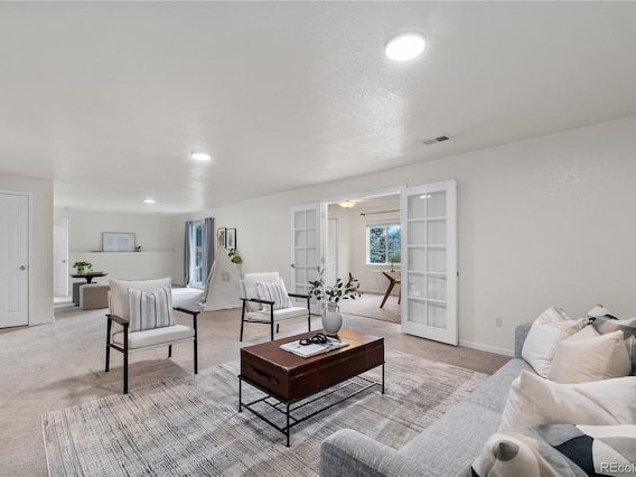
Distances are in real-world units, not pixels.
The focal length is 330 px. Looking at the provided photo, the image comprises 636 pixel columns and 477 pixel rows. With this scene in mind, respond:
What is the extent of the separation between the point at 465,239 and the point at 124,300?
12.4 ft

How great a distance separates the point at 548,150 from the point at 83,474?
447 centimetres

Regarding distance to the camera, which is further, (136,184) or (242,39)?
(136,184)

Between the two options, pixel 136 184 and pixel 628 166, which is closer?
pixel 628 166

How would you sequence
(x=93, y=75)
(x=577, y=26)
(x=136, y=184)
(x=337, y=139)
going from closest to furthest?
(x=577, y=26) < (x=93, y=75) < (x=337, y=139) < (x=136, y=184)

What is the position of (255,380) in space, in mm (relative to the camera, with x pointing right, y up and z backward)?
(-435, -987, -2279)

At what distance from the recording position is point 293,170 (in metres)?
4.73

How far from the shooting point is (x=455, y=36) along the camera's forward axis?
1.73 metres

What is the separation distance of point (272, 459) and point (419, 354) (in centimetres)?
229

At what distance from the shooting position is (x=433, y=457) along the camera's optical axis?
1.29m

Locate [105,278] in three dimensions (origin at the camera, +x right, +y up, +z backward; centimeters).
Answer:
(-613, -115, -939)

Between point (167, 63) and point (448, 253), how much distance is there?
136 inches

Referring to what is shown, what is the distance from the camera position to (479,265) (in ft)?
12.6

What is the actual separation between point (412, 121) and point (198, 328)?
397cm

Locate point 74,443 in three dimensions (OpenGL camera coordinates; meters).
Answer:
(-1.52, -1.28, -2.02)

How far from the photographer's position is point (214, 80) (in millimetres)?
2153

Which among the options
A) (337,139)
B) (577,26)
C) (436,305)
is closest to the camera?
(577,26)

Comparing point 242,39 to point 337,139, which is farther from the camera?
point 337,139

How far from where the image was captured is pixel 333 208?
8.66 metres

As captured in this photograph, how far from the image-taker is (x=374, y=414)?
2.39 meters

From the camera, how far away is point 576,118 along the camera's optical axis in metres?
2.88

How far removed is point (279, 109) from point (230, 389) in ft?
7.79

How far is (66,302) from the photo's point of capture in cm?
719
